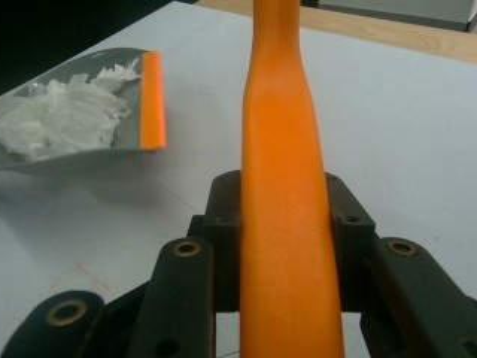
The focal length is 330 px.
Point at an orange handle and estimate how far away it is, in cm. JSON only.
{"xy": [288, 279], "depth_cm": 7.4}
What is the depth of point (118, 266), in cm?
24.5
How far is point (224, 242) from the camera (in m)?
0.078
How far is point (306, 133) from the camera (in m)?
0.094
